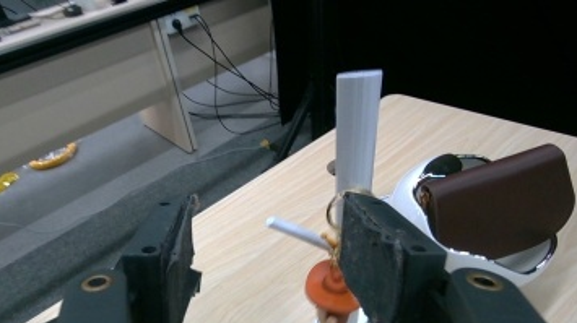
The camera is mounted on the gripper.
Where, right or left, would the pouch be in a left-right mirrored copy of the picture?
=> left
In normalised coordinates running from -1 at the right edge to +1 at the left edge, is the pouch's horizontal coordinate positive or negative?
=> negative
